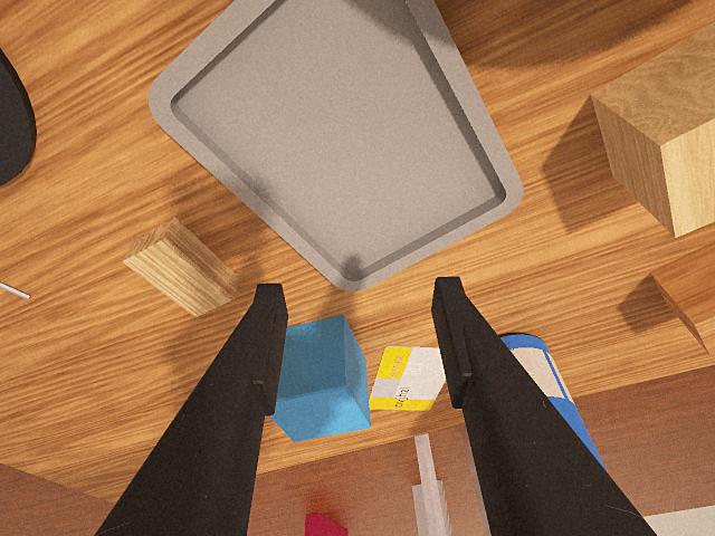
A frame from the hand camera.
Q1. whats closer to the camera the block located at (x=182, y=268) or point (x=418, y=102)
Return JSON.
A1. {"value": "point (x=418, y=102)"}

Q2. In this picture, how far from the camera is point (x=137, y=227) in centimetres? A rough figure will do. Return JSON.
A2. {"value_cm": 20}

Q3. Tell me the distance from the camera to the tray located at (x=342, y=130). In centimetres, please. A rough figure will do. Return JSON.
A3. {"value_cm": 16}

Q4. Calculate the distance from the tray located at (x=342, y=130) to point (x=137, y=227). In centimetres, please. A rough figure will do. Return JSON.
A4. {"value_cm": 11}

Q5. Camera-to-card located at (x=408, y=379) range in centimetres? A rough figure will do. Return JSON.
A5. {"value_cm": 30}

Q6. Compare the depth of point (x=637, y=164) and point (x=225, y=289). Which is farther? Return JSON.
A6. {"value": "point (x=225, y=289)"}

